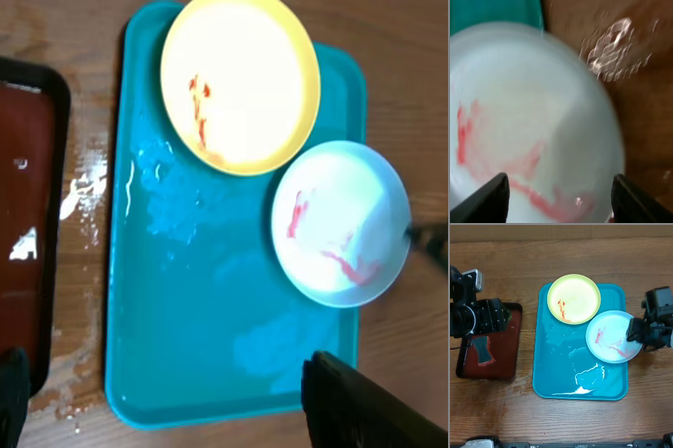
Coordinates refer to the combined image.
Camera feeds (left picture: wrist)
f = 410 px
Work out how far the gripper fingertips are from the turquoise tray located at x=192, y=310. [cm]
32.4 centimeters

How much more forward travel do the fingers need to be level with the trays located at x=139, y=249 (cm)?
27.2 centimeters

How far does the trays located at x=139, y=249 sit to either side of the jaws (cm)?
2.8 centimeters to the left

